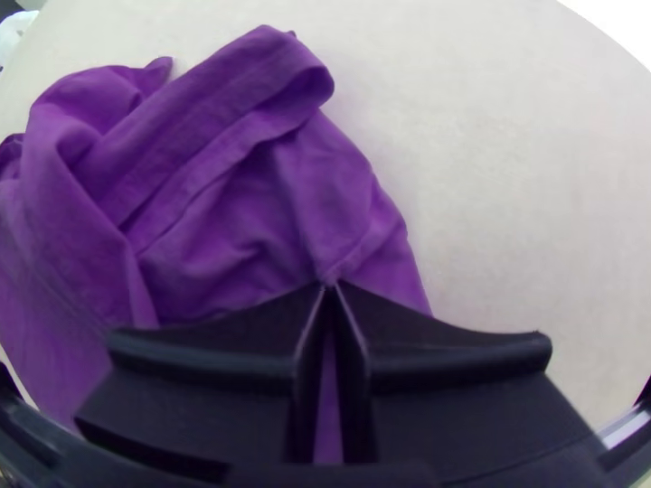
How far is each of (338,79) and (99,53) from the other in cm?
20.2

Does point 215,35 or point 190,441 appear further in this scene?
point 215,35

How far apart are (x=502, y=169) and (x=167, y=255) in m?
0.152

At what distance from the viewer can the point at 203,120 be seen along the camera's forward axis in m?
0.114

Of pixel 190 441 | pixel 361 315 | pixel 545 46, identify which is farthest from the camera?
pixel 545 46

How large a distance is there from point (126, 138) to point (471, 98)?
0.535 feet

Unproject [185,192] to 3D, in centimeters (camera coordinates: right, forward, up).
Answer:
(-5.8, 11.7, 2.0)

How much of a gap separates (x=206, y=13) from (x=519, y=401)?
0.779 feet

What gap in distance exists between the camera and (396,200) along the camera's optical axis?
131mm

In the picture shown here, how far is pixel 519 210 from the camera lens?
0.406ft

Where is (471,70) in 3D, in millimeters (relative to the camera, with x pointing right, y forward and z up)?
(77, 131, 89)

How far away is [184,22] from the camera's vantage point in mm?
154

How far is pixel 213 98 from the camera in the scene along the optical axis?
0.111m

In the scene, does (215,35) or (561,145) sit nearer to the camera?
(561,145)

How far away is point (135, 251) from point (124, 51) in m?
0.164

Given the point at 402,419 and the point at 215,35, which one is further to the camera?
the point at 215,35

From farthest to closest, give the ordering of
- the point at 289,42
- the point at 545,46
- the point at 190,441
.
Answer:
1. the point at 545,46
2. the point at 289,42
3. the point at 190,441

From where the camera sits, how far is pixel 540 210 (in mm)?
122

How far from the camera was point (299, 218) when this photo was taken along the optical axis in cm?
11.1

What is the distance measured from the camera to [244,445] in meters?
0.031

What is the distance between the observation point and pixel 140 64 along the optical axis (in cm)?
15.5

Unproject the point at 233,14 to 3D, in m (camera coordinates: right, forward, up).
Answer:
(-0.060, 0.150, 0.142)

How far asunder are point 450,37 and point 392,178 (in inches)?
3.67
